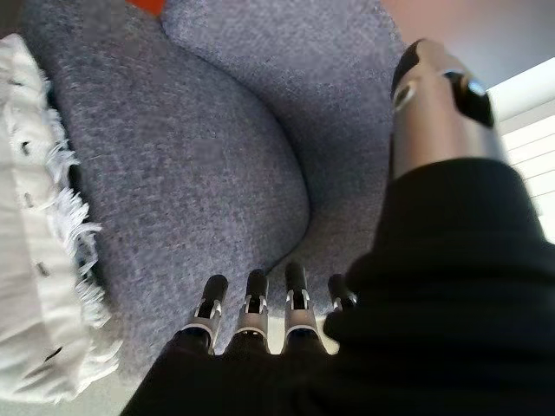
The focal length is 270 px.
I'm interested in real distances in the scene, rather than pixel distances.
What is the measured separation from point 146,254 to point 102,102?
0.21 m

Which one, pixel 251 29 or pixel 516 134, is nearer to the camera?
pixel 251 29

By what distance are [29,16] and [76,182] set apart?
25.0 cm

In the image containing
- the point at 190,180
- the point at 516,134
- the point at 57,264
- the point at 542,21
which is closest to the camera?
the point at 57,264

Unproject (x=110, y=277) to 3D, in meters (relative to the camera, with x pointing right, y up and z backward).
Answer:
(-0.207, -0.083, -0.333)

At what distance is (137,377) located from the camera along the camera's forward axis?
1.103 feet

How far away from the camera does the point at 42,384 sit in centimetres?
24.2

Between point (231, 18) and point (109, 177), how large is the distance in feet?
1.32

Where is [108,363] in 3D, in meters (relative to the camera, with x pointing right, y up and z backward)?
(-0.192, -0.176, -0.305)

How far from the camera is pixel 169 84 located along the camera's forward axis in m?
0.46

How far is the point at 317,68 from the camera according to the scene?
2.221 ft

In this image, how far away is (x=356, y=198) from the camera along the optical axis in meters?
0.69

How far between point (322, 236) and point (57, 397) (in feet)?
1.65

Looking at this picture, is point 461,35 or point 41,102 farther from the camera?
point 461,35

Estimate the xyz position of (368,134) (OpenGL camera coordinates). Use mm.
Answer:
(256, 211, -730)

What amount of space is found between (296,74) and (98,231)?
58.2 centimetres

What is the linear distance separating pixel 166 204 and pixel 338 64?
0.57m

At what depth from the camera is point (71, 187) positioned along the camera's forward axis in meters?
0.33

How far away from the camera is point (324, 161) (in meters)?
0.78

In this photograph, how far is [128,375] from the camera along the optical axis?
1.094 feet

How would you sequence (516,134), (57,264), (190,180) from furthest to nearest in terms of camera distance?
(516,134), (190,180), (57,264)

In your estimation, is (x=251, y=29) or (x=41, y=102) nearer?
(x=41, y=102)

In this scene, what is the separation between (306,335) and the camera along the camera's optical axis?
0.332ft
